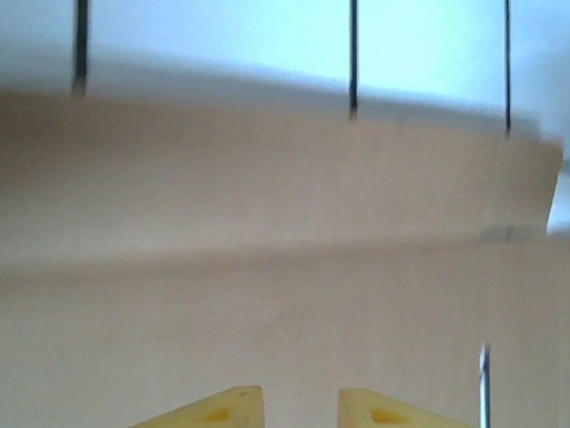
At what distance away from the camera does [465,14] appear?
0.803 ft

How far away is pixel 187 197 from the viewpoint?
167mm

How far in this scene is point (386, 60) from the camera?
21.6 cm

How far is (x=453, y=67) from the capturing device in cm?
23.9

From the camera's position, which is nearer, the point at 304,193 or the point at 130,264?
the point at 130,264

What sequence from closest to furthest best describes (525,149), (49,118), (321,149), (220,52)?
(49,118) < (220,52) < (321,149) < (525,149)

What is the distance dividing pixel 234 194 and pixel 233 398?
0.099 meters

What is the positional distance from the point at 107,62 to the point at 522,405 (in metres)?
0.243

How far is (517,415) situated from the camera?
0.260 metres

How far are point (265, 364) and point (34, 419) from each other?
71mm

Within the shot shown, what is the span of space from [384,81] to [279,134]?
0.187ft

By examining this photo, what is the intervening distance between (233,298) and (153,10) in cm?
9.2

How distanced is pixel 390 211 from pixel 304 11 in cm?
8.2

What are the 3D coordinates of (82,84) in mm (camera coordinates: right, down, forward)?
(-56, -36, 150)

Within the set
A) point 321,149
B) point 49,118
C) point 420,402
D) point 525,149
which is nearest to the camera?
point 49,118

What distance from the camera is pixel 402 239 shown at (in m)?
0.219

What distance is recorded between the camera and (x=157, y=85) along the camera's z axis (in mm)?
162

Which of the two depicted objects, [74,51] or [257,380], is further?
[257,380]

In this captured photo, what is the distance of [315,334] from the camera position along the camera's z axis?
0.633 feet

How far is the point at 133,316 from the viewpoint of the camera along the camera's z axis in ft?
0.514

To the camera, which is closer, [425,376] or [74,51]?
[74,51]

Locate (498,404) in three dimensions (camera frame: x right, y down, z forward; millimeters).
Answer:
(101, 90, 252)

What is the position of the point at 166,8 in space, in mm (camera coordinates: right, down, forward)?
(-36, -62, 164)
